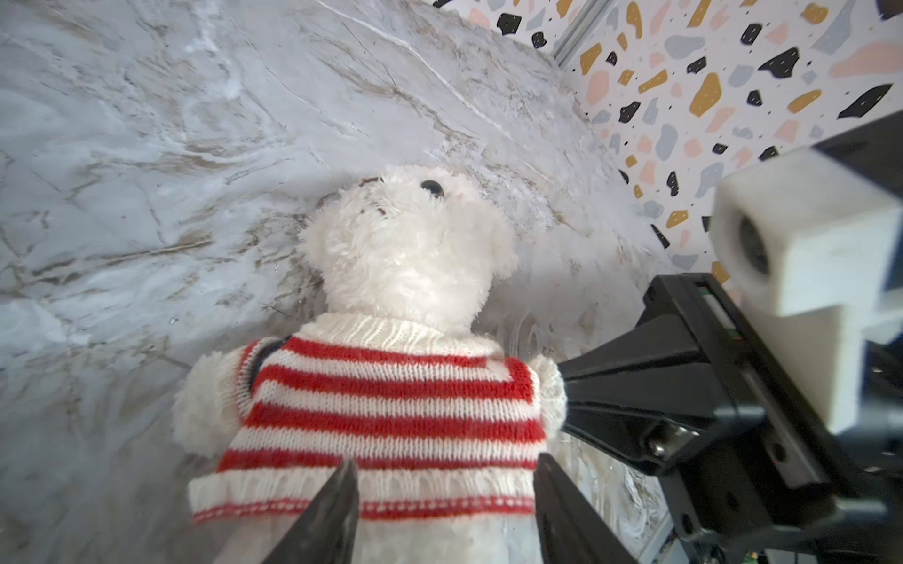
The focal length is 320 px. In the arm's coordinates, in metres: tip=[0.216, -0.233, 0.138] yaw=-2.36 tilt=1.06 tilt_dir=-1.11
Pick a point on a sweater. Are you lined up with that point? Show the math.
Sweater: at (391, 405)
Spot straight below the gripper: (398, 482)
Gap right in the picture: about -0.003 m
Gap up in the picture: about 0.027 m
Picture right, in the arm's axes = (cos(yaw), sin(yaw)) = (cos(-2.36), sin(-2.36)) = (-0.710, -0.704)
Picture up, in the arm's axes = (-sin(yaw), cos(yaw)) = (0.704, -0.710)
Move = gap right * picture right + gap up * picture up = -0.003 * (-0.710, -0.704) + 0.027 * (0.704, -0.710) = (0.021, -0.017) m
New position = tip + move = (0.216, -0.233) + (0.021, -0.017) = (0.237, -0.250) m
Length of the move = sqrt(0.021^2 + (-0.017)^2) = 0.027 m
Lined up (within 0.02 m)? 0.027 >= 0.02, so no
